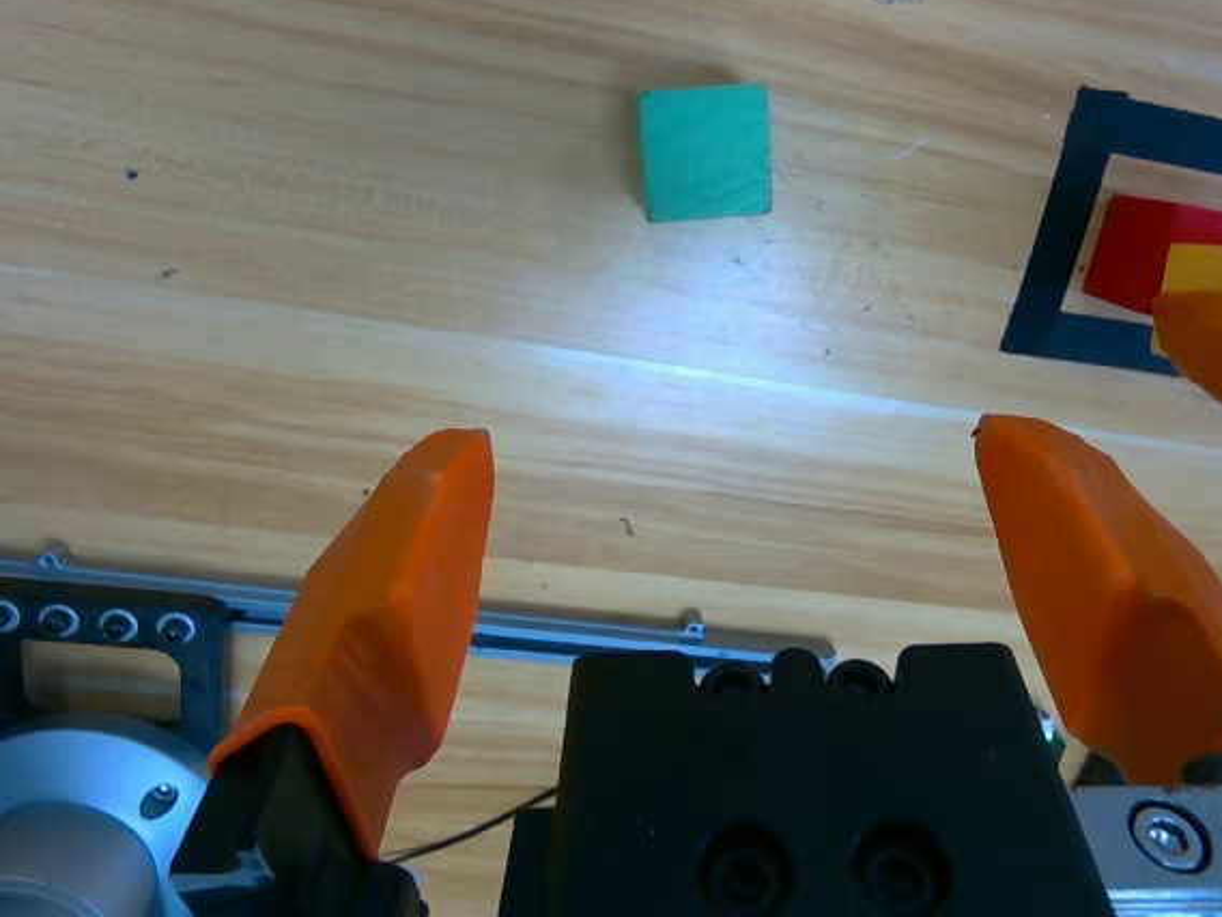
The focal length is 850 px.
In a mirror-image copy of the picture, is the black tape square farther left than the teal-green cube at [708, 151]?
yes
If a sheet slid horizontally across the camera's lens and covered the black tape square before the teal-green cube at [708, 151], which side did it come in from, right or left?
right
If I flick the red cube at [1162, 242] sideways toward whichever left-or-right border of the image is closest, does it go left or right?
right
